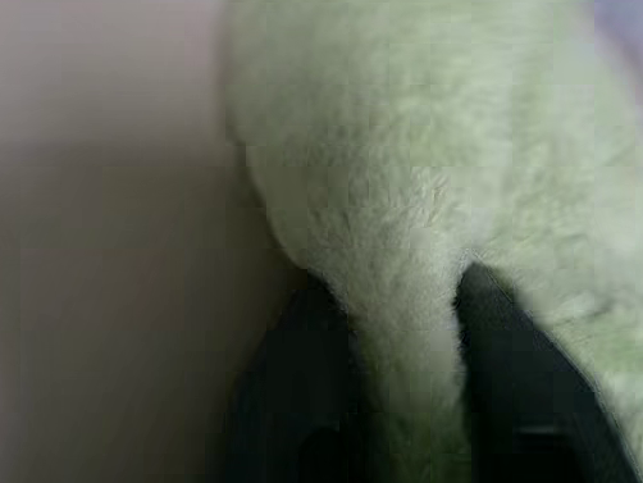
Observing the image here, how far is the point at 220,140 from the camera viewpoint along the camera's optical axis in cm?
8.7

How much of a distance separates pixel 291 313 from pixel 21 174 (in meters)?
0.044

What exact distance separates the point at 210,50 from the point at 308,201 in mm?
37

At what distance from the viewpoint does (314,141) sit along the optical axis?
0.255 feet

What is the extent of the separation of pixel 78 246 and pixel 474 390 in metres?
0.059

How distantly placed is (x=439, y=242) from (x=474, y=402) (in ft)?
0.071

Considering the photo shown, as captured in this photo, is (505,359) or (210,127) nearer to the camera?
(505,359)

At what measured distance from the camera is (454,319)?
0.218ft

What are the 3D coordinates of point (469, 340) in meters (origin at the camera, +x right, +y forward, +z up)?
(0.019, 0.064, -0.013)

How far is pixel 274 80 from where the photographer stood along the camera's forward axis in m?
0.082

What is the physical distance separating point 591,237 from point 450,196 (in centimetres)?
5.3

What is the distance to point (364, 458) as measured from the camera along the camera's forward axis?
66 mm

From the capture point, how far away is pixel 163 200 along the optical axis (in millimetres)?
83

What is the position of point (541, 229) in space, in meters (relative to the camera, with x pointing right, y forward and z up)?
(0.045, 0.101, 0.002)

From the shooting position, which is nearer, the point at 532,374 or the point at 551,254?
the point at 532,374

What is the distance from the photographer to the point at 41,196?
2.95 inches

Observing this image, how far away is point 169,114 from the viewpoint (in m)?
0.087

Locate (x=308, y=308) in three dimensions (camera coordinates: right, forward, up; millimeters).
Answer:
(-2, 71, -9)

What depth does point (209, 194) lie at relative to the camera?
8.4 cm

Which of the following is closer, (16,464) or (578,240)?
(16,464)
